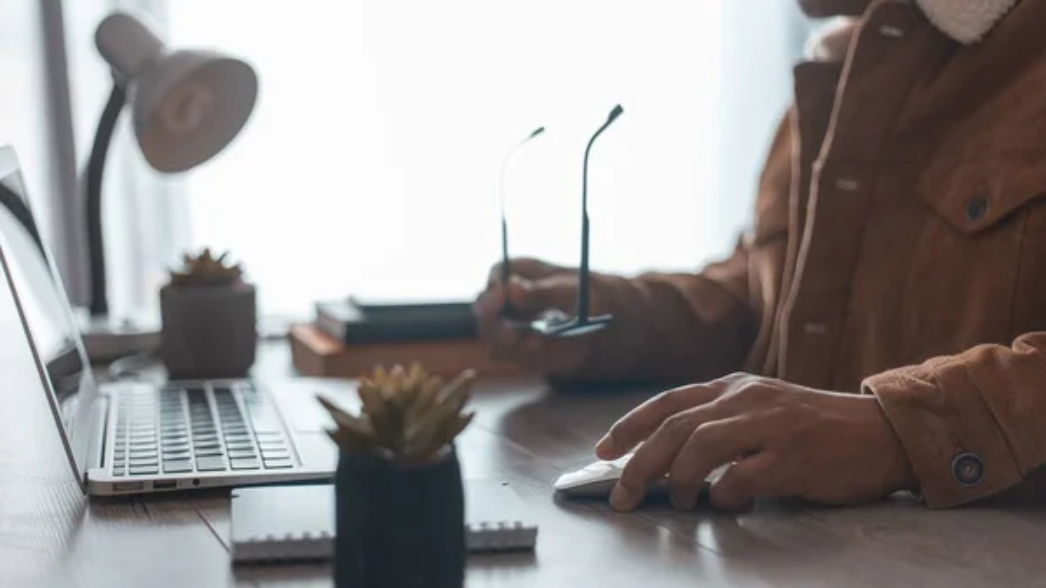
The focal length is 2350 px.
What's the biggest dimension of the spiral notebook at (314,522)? My estimate is 0.19 metres.
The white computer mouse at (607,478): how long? Around 0.12 metres long.
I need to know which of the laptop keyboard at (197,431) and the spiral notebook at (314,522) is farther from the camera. It's the laptop keyboard.
